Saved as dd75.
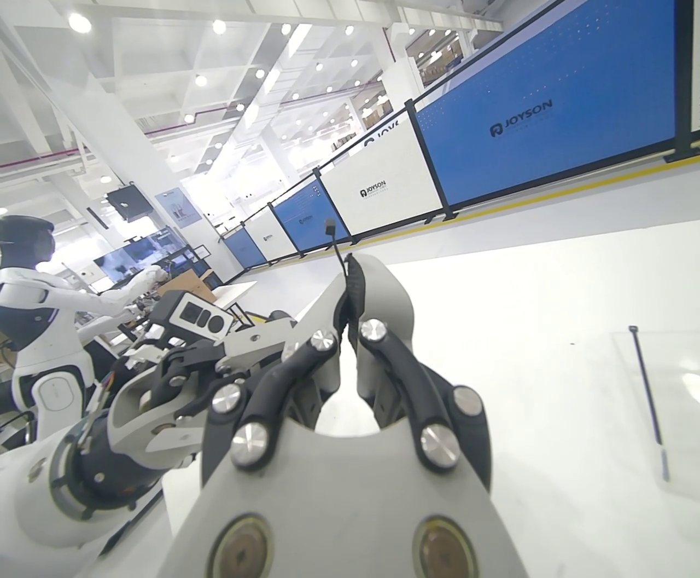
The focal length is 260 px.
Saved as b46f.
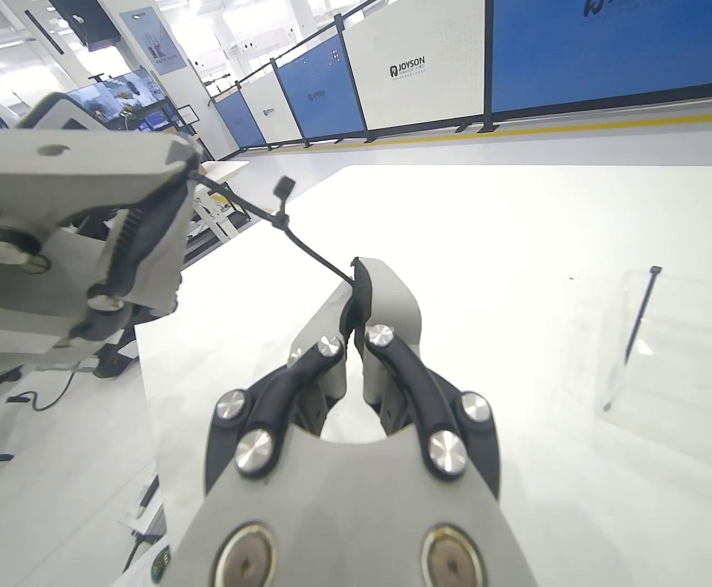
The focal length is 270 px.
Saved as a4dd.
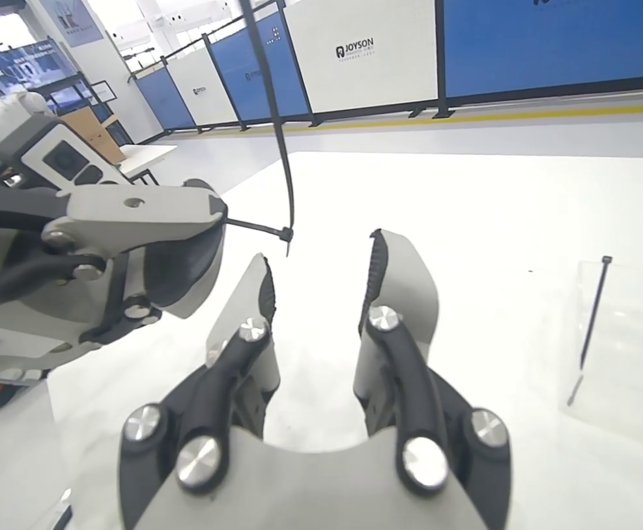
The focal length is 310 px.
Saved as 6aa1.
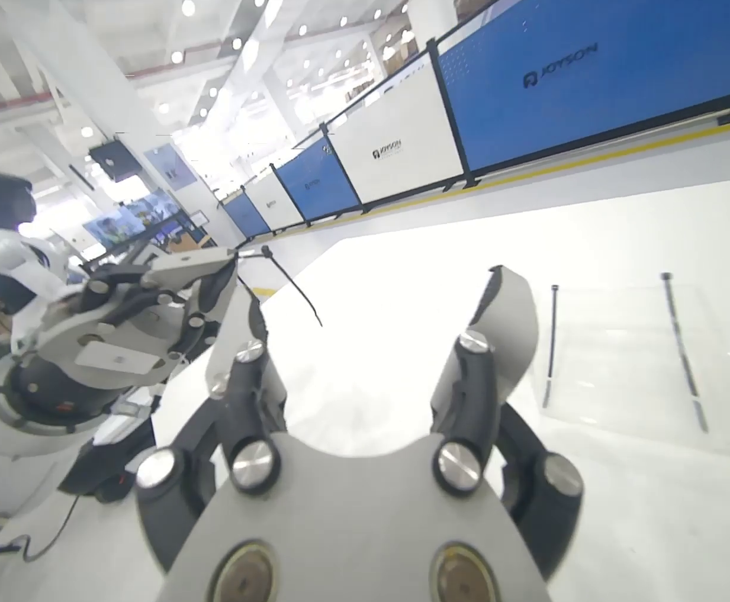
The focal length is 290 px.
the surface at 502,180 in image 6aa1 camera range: 2.05 m
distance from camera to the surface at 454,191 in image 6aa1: 2.35 m
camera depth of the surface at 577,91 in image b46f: 1.65 m
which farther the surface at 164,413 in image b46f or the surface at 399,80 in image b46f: The surface at 399,80 in image b46f
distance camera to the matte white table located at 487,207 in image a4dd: 0.33 m
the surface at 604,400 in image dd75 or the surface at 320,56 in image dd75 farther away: The surface at 320,56 in image dd75
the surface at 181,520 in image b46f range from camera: 0.18 m
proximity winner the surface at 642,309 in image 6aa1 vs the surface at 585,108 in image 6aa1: The surface at 642,309 in image 6aa1
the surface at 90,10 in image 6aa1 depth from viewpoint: 3.37 m
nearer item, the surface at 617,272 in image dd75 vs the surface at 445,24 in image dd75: The surface at 617,272 in image dd75
